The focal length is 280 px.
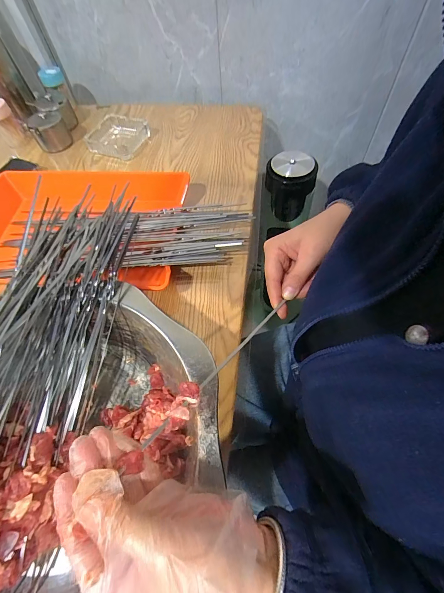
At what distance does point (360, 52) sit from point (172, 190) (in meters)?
0.557

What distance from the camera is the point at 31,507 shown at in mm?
256

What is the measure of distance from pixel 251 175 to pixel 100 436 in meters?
0.512

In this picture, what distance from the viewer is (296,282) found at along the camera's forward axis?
330 millimetres

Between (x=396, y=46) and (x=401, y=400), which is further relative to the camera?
(x=396, y=46)

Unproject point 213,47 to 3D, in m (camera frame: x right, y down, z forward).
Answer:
(-0.019, -0.578, 0.661)

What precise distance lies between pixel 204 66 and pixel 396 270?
0.736 m

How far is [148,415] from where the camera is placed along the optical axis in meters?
0.321

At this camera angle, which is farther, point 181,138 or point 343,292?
point 181,138

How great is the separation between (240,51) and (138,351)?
2.394ft

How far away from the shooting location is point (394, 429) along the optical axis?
0.637 ft

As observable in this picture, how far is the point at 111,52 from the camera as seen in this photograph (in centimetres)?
65.6

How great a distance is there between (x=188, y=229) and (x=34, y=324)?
0.821 ft

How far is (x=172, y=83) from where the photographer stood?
2.328 feet

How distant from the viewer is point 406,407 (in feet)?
0.618

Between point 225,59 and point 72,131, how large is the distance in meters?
0.400

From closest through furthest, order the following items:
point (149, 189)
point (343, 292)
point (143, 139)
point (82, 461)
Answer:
point (82, 461) < point (343, 292) < point (149, 189) < point (143, 139)

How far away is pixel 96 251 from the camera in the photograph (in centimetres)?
34.9

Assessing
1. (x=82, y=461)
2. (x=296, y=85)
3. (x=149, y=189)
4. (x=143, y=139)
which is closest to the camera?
(x=82, y=461)

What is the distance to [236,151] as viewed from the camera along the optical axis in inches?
23.87

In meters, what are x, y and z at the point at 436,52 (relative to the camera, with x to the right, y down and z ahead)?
(0.480, -0.544, 0.637)

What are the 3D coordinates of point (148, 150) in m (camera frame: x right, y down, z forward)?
(-0.158, -0.313, 0.611)

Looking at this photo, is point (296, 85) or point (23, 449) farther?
point (296, 85)
